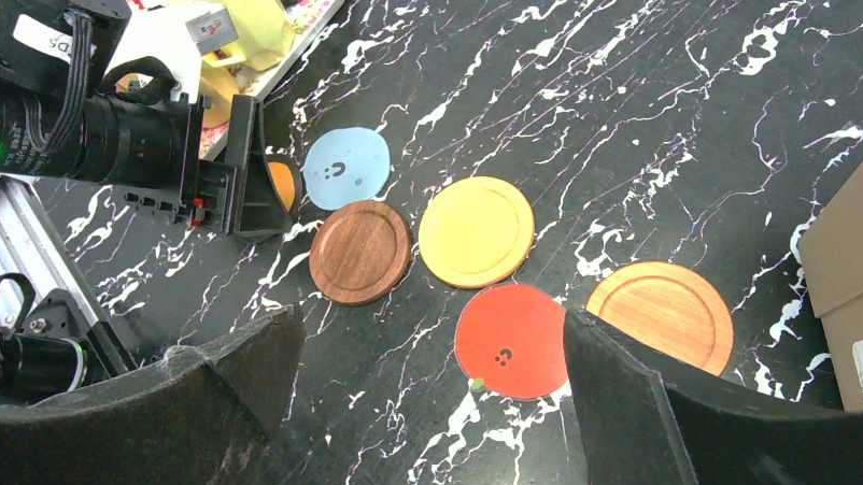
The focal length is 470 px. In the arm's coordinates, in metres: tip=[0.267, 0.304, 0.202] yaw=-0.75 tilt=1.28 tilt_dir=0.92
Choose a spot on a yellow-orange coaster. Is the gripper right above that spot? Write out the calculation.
Yellow-orange coaster: pixel (653, 300)
Where the gripper would land: (526, 387)
Error right in the picture ≈ 0.088 m
Error up in the picture ≈ 0.049 m
Picture right, in the arm's axes = (cos(yaw), sin(yaw)) = (cos(-0.75), sin(-0.75)) = (0.732, -0.682)
Picture up, in the arm's axes = (-sin(yaw), cos(yaw)) = (0.682, 0.732)
Move = error right · picture right + error up · picture up = 0.088 · (0.732, -0.682) + 0.049 · (0.682, 0.732) = (0.098, -0.024) m
New position = tip + move = (0.267, 0.304) + (0.098, -0.024) = (0.365, 0.280) m
Distance to move = √(0.098² + (-0.024)²) = 0.101 m
Lined up (within 0.02 m)? 0.101 ≥ 0.02, so no
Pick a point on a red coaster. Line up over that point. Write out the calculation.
Red coaster: pixel (511, 319)
Where the gripper would land: (526, 387)
Error right in the picture ≈ -0.006 m
Error up in the picture ≈ 0.046 m
Picture right, in the arm's axes = (cos(yaw), sin(yaw)) = (cos(-0.75), sin(-0.75)) = (0.732, -0.682)
Picture up, in the arm's axes = (-sin(yaw), cos(yaw)) = (0.682, 0.732)
Move = error right · picture right + error up · picture up = -0.006 · (0.732, -0.682) + 0.046 · (0.682, 0.732) = (0.027, 0.038) m
New position = tip + move = (0.267, 0.304) + (0.027, 0.038) = (0.294, 0.342) m
Distance to move = √(0.027² + 0.038²) = 0.047 m
Lined up already (within 0.02 m)? 0.047 ≥ 0.02, so no
